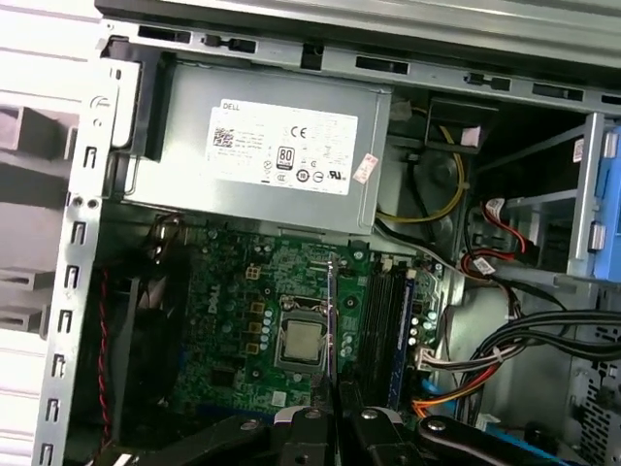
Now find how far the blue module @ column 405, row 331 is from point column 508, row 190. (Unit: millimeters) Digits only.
140
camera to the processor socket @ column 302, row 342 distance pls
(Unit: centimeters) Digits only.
33.8
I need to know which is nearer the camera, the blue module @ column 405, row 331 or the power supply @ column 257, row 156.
power supply
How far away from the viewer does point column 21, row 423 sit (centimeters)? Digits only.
35.6
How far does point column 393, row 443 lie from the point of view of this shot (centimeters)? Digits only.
8.6
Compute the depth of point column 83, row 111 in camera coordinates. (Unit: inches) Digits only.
7.5
